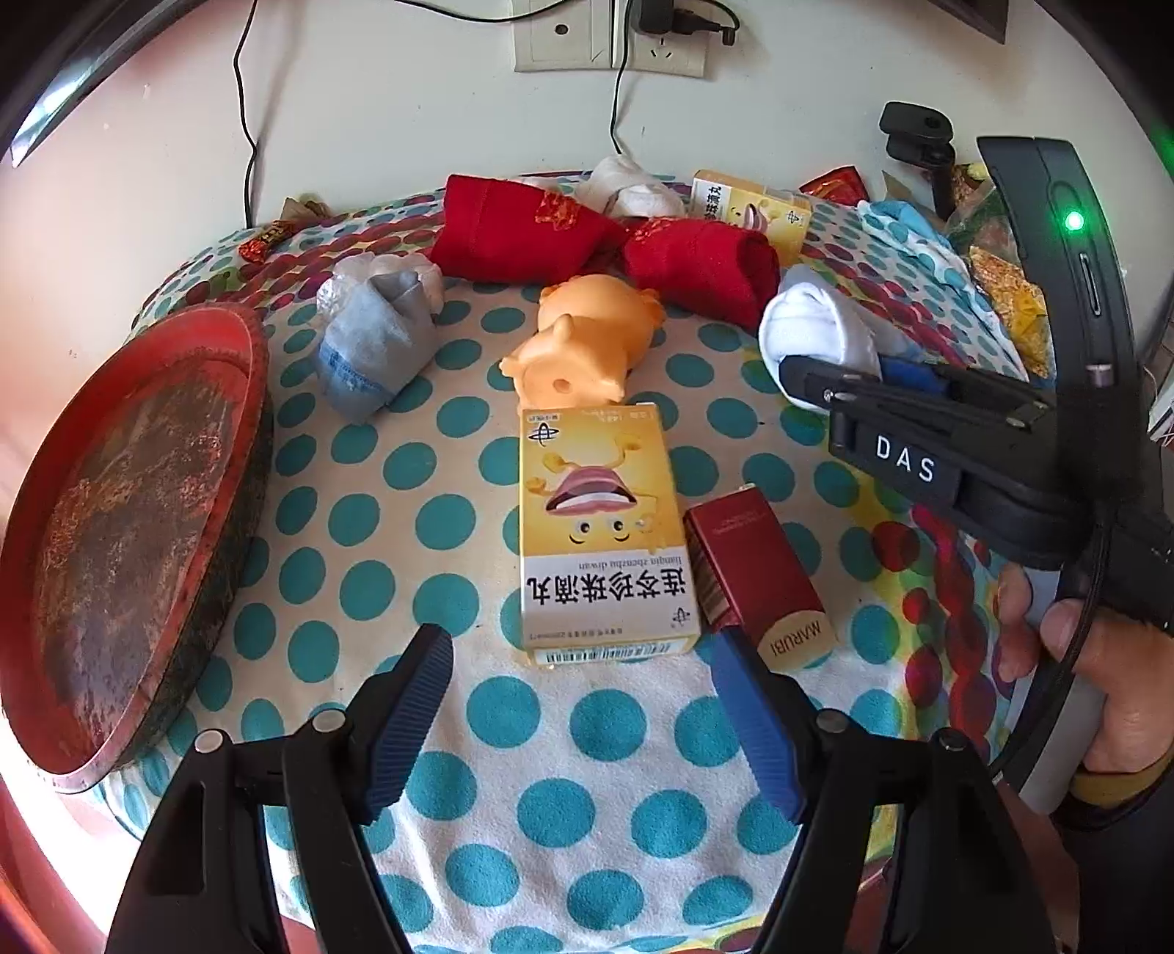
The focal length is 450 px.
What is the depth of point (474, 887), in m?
0.104
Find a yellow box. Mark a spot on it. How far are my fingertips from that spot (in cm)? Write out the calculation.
Where the fingertips would meet: pixel (578, 625), depth: about 13.1 cm
Yellow box: pixel (599, 529), depth: about 13.4 cm
Ahead = object depth - fingertip depth = 13.4 - 13.1 = 0.3 cm
Right of the fingertips: about 0.6 cm
Down from the fingertips: about -2.8 cm
Straight-line distance = sqrt(ahead^2 + right^2 + down^2) = sqrt(0.3^2 + 0.6^2 + (-2.8)^2) = 2.9 cm
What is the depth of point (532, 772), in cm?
12.5
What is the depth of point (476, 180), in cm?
20.4
